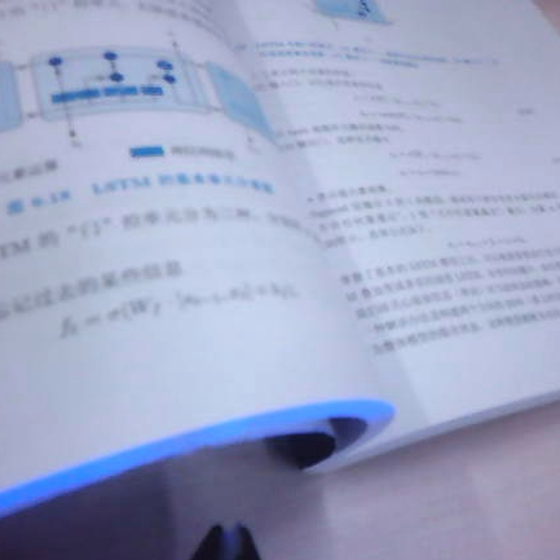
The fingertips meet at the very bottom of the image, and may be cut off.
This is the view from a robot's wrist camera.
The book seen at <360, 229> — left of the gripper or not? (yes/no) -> No.
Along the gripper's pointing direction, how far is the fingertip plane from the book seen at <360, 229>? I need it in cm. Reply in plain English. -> Counting only the direction the gripper points, the book seen at <360, 229> is ahead of the jaw tips by 10.1cm.
